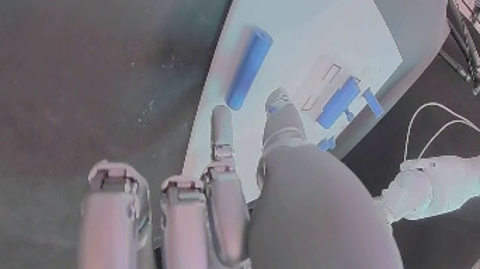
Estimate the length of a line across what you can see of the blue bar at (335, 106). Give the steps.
Physical size ≈ 5.9 cm
Endpoints: (321, 125), (356, 82)
Size in pixels = √((356 - 321)² + (125 - 82)²) = 55 px
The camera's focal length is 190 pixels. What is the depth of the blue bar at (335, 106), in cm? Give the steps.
Depth = focal length · physical size / size in pixels = 190 · 5.9 / 55 = 20.4 cm
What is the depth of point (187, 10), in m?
0.09
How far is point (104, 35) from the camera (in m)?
0.07
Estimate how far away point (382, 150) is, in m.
0.72
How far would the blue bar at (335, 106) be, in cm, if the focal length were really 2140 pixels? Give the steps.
Depth = focal length · physical size / size in pixels = 2140 · 5.9 / 55 = 229.6 cm
